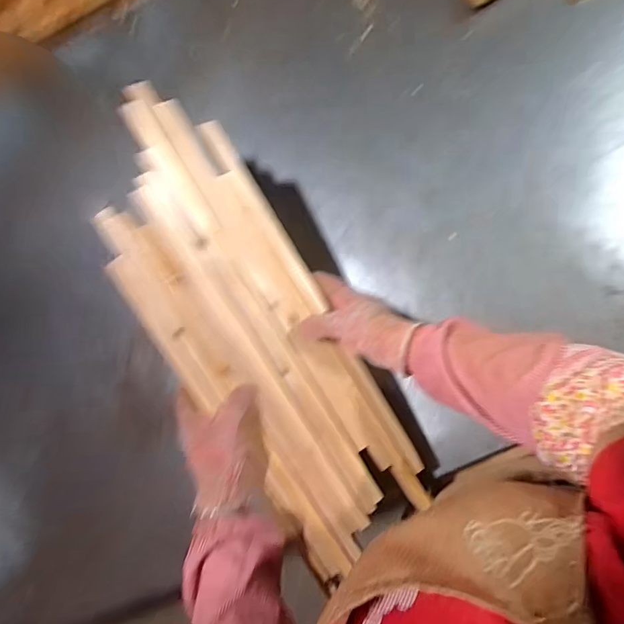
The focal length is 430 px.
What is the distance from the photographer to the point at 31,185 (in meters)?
0.870

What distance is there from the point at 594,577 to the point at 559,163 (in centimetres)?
61.4

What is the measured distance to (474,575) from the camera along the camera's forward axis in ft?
0.691

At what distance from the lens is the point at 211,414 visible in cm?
49.9

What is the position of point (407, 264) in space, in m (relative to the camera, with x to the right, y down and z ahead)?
(0.148, -0.071, 0.653)

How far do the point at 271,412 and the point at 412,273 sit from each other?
0.969 ft

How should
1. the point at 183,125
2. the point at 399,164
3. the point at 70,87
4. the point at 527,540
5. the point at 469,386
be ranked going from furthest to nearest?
the point at 70,87, the point at 399,164, the point at 183,125, the point at 469,386, the point at 527,540

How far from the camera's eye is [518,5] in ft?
2.117

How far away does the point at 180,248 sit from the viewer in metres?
0.513

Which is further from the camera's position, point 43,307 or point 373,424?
point 43,307

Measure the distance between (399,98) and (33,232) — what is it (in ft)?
2.236

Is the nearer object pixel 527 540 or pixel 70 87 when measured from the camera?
pixel 527 540

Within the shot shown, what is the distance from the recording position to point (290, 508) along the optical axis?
0.520 metres

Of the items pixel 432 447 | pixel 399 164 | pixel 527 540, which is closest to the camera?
pixel 527 540

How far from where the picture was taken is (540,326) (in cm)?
57.8

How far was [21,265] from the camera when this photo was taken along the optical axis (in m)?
0.812

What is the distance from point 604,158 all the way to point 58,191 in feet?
3.192

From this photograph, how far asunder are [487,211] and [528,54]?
0.256 meters

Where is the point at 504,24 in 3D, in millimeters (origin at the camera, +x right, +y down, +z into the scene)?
(297, -438, 651)

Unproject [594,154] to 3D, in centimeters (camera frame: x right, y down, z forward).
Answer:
(42.0, -23.3, 61.2)

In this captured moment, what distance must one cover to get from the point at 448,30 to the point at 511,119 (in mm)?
167

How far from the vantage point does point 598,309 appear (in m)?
0.564
